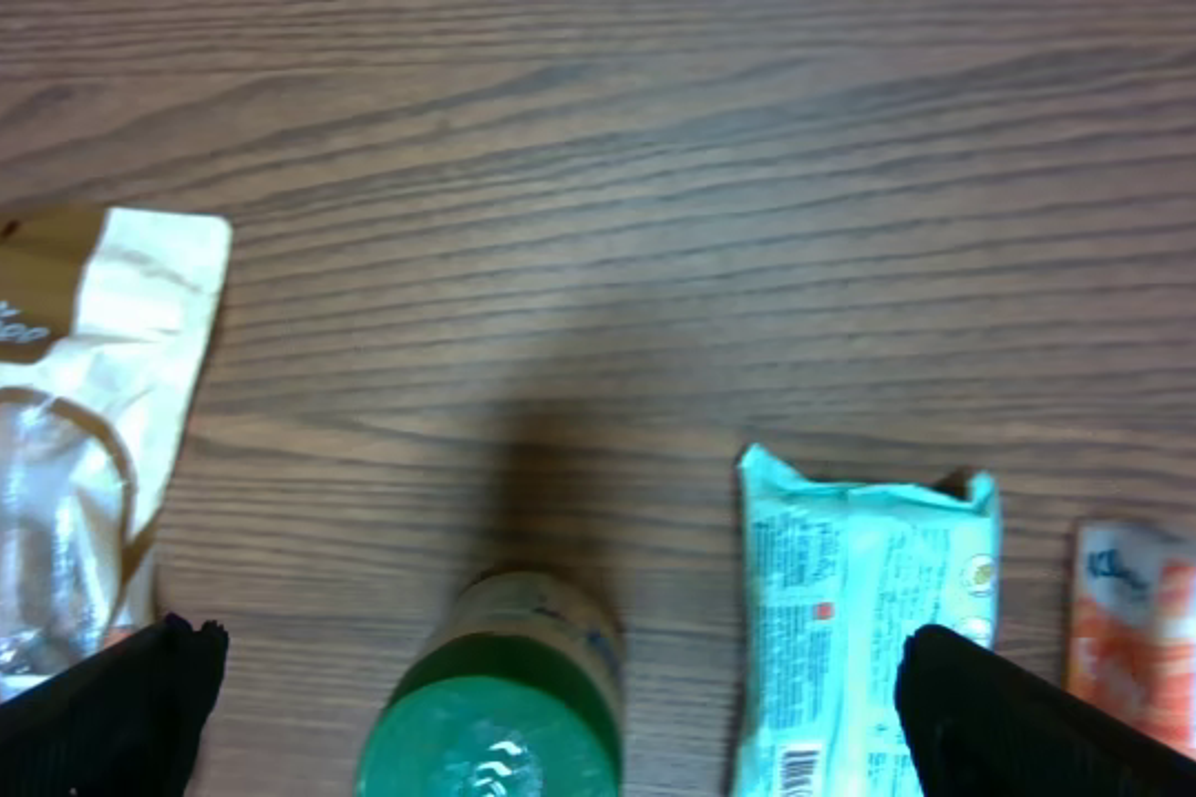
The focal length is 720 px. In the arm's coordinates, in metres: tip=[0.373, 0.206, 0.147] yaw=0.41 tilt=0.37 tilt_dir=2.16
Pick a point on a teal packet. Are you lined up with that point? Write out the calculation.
Teal packet: pixel (871, 554)
Where the gripper would land: (591, 467)
Error right in the image: about 0.086 m
Error up in the image: about -0.021 m
Image right, in the arm's axes = (cos(yaw), sin(yaw)) = (cos(0.41), sin(0.41)) = (0.917, 0.399)
Image up, in the arm's axes = (-sin(yaw), cos(yaw)) = (-0.399, 0.917)
Move = error right * image right + error up * image up = 0.086 * (0.917, 0.399) + (-0.021) * (-0.399, 0.917) = (0.087, 0.015) m
New position = tip + move = (0.373, 0.206) + (0.087, 0.015) = (0.460, 0.221) m
Length of the move = sqrt(0.087^2 + 0.015^2) = 0.088 m
Lined up (within 0.02 m)? 0.088 >= 0.02, so no
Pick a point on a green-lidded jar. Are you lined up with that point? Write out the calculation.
Green-lidded jar: pixel (503, 716)
Where the gripper would land: (591, 467)
Error right in the image: about -0.017 m
Error up in the image: about -0.045 m
Image right, in the arm's axes = (cos(yaw), sin(yaw)) = (cos(0.41), sin(0.41)) = (0.917, 0.399)
Image up, in the arm's axes = (-sin(yaw), cos(yaw)) = (-0.399, 0.917)
Move = error right * image right + error up * image up = -0.017 * (0.917, 0.399) + (-0.045) * (-0.399, 0.917) = (0.002, -0.048) m
New position = tip + move = (0.373, 0.206) + (0.002, -0.048) = (0.375, 0.158) m
Length of the move = sqrt(0.002^2 + (-0.048)^2) = 0.048 m
Lined up (within 0.02 m)? 0.048 >= 0.02, so no
